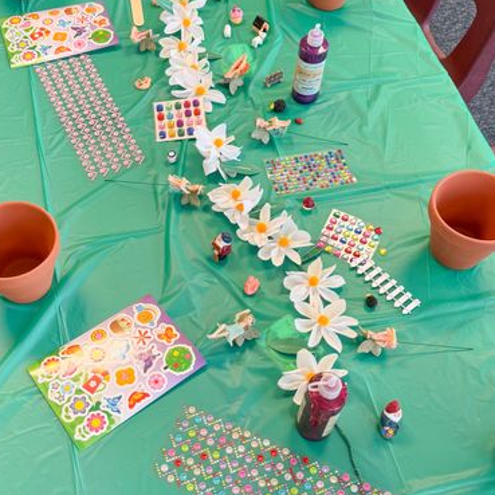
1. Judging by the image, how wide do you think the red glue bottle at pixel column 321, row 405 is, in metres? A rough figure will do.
0.04 meters.
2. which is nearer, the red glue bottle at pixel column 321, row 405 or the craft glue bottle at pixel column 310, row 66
The red glue bottle.
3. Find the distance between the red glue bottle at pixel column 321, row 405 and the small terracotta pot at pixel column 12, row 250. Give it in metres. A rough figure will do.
0.42 meters.
